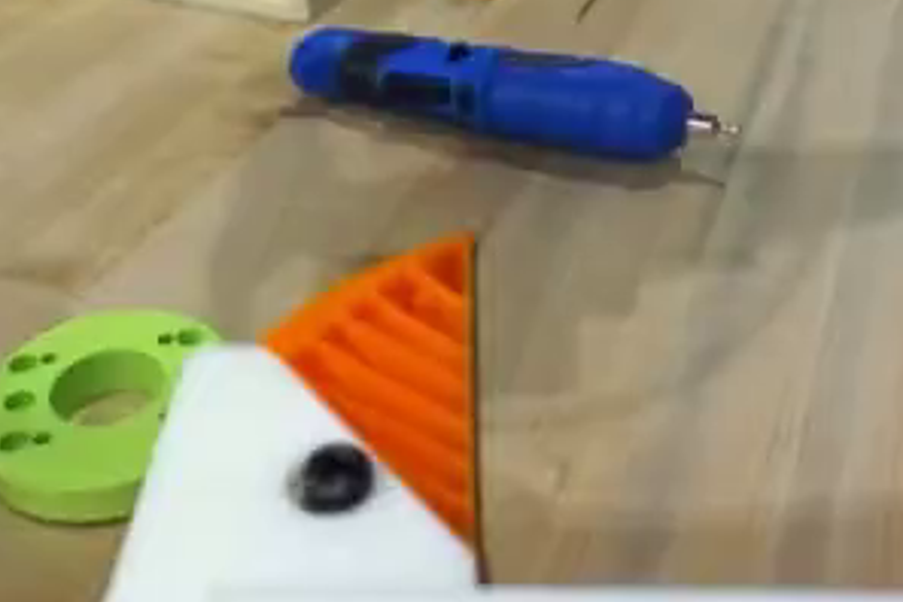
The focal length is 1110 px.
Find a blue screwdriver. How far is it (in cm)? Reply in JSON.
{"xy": [579, 104], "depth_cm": 51.5}
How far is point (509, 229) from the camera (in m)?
0.490
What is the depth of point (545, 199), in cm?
51.0
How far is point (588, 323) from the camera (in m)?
0.436
